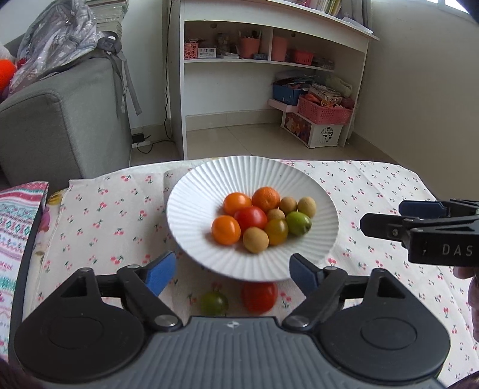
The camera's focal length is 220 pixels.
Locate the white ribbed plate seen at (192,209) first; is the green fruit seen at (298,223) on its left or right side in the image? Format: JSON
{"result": "right"}
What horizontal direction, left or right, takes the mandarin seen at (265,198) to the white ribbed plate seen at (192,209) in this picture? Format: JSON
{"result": "left"}
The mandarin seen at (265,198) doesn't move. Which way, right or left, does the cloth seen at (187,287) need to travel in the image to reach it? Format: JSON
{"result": "right"}
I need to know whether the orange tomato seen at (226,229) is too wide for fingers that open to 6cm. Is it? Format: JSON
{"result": false}
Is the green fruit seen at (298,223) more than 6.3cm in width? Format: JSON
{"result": false}
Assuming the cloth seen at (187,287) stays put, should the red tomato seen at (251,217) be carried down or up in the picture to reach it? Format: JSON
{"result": "down"}
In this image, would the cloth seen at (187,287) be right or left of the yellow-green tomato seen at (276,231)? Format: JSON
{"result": "left"}
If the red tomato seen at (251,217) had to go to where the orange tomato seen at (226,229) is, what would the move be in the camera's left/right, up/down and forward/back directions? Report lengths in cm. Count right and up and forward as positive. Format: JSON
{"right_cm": -2.7, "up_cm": -1.1, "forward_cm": -2.0}
